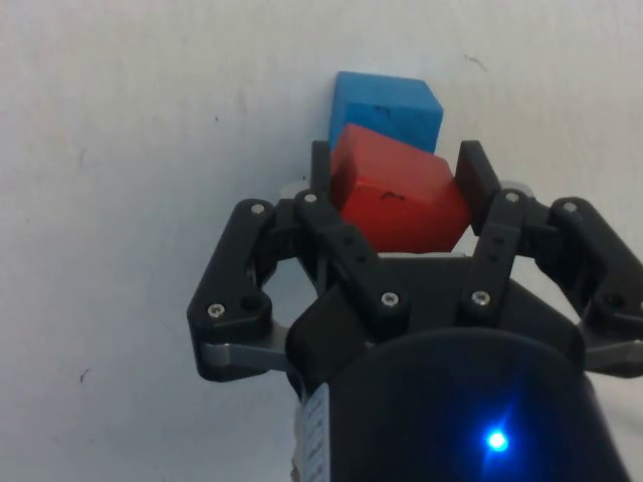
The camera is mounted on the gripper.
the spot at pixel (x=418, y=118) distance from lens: 30.1 cm.
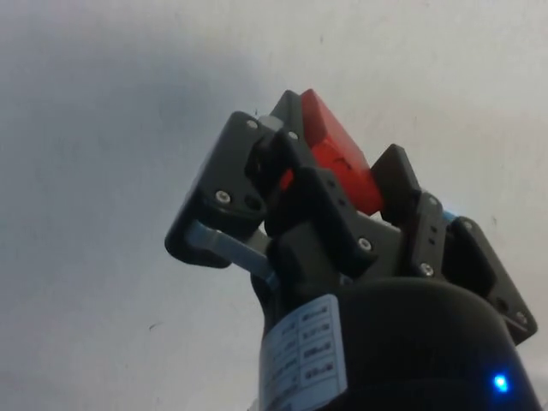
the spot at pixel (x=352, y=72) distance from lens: 37.2 cm.
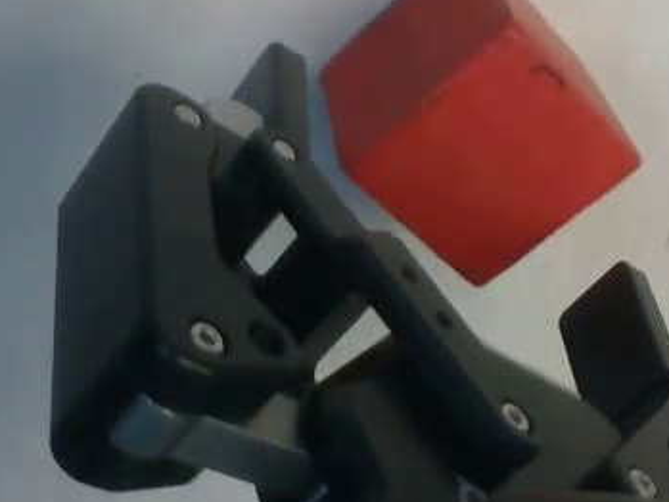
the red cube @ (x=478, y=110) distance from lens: 25.2 cm.
